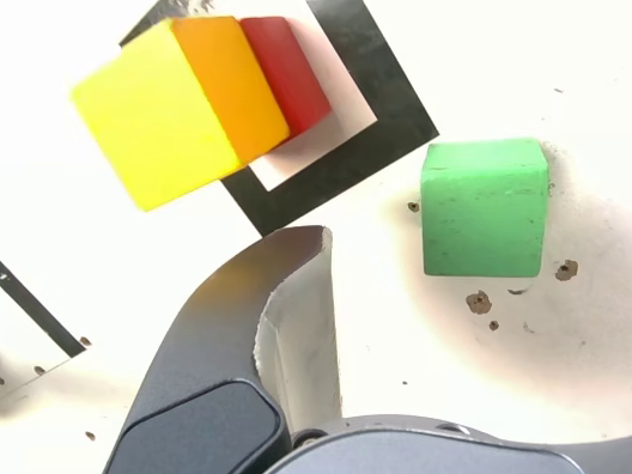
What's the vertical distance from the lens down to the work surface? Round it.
~8 in

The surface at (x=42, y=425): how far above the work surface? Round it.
~0 in

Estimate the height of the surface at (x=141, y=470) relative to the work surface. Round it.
~6 in

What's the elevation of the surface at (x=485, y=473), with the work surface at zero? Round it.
~6 in

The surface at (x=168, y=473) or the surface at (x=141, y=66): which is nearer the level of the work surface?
The surface at (x=141, y=66)

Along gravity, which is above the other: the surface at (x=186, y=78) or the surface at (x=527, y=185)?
The surface at (x=186, y=78)

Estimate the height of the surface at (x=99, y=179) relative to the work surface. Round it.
~0 in

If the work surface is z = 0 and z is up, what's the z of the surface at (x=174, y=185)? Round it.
~3 in

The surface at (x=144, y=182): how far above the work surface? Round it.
~3 in

